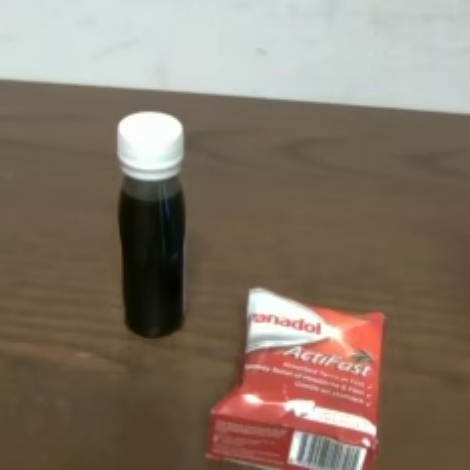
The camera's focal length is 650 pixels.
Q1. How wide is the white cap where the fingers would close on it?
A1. 2.8 centimeters

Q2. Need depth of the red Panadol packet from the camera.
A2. 26.6 centimeters

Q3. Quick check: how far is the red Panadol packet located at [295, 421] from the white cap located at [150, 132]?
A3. 13.9 centimeters

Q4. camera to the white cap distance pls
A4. 28.4 centimeters

